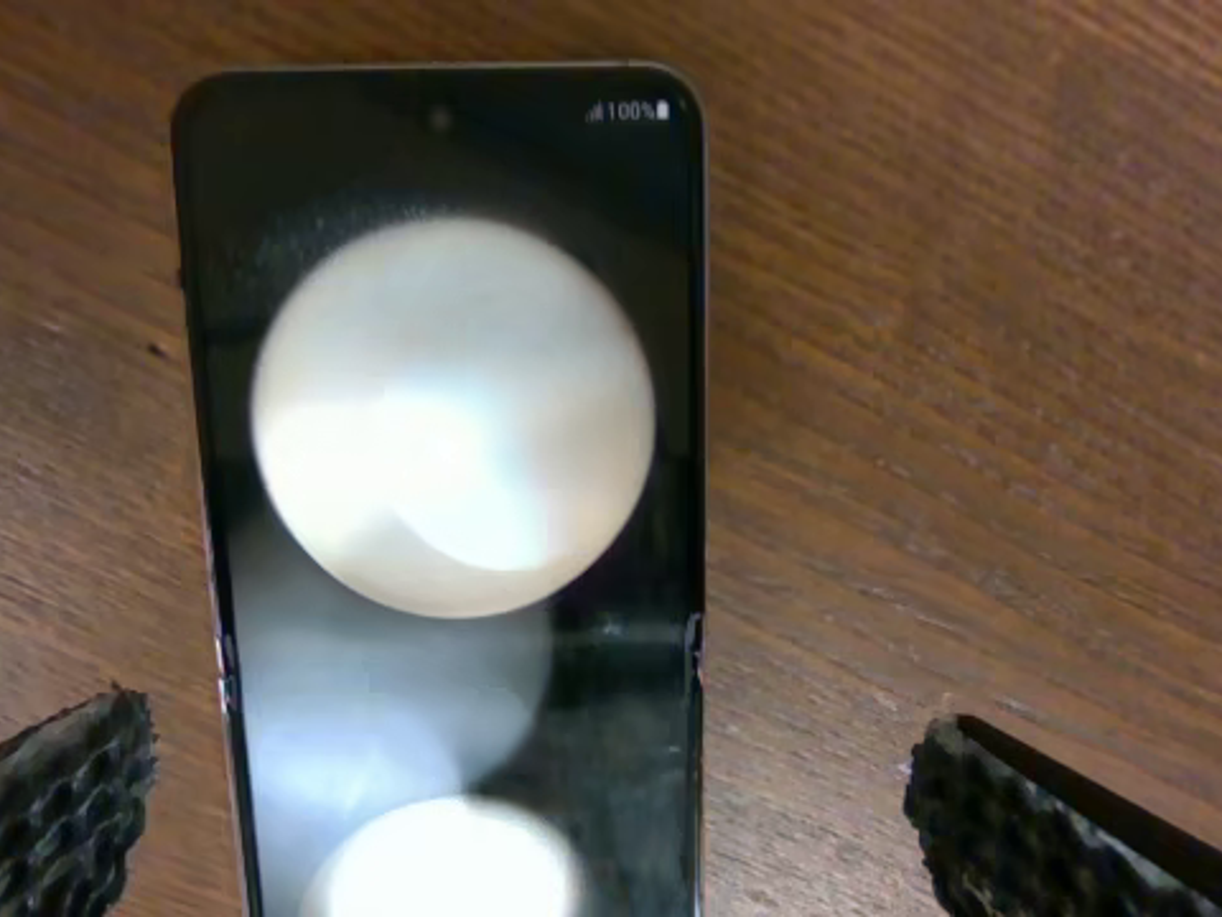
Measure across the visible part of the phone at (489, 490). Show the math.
Physical span ≈ 7.1 cm
Opposite edges: (204, 490), (701, 490)
Span in the image = 701 − 204 = 497 px
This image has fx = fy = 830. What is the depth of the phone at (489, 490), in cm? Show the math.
Distance = focal length × physical span / span in the image = 830 × 7.1 / 497 = 11.9 cm
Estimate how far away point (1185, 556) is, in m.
0.14
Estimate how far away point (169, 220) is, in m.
0.12
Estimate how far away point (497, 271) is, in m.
0.11
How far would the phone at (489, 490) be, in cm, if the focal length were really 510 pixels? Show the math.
Distance = focal length × physical span / span in the image = 510 × 7.1 / 497 = 7.3 cm
